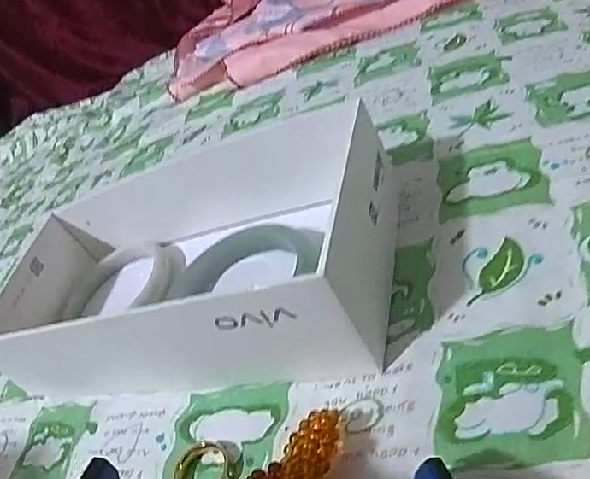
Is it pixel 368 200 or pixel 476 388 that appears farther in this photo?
pixel 368 200

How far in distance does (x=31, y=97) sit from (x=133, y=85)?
0.243m

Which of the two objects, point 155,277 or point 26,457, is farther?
point 155,277

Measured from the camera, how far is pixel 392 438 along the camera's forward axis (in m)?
0.135

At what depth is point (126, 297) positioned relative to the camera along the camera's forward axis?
0.257 metres

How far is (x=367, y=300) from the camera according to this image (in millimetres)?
156

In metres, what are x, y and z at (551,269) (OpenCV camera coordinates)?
(0.081, 0.007, 0.153)

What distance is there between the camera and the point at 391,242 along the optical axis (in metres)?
0.191

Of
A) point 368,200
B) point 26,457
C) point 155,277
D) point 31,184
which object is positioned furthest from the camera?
point 31,184

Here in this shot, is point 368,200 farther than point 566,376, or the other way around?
point 368,200

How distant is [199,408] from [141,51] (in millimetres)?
561

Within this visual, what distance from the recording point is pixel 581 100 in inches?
8.21

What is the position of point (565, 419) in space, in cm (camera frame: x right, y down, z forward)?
(7.0, 4.3, 11.6)

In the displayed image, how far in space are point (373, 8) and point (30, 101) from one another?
560mm

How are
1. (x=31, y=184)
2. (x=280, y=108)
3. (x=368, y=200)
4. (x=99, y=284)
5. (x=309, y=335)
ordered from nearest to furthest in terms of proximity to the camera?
(x=309, y=335), (x=368, y=200), (x=99, y=284), (x=280, y=108), (x=31, y=184)

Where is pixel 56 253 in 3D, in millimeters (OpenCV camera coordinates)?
(-131, 4, 270)

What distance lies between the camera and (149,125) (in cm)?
43.7

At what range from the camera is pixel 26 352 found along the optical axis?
198 millimetres

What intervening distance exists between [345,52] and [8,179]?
0.472 m

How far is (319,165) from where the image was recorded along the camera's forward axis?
0.716ft

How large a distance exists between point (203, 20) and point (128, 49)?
0.459ft

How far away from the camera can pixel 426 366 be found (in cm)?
14.8

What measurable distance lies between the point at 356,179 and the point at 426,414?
77 millimetres
